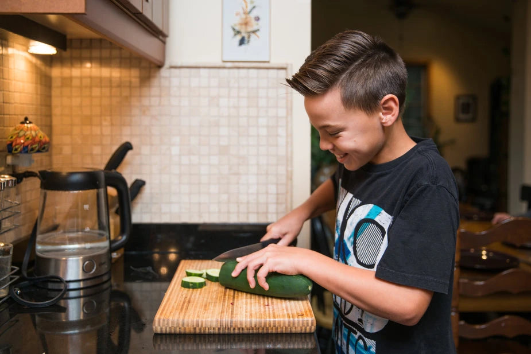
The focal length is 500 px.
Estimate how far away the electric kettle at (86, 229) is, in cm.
123.6
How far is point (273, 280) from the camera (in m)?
0.99
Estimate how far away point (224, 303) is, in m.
0.94
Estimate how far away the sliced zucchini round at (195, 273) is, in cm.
117.2
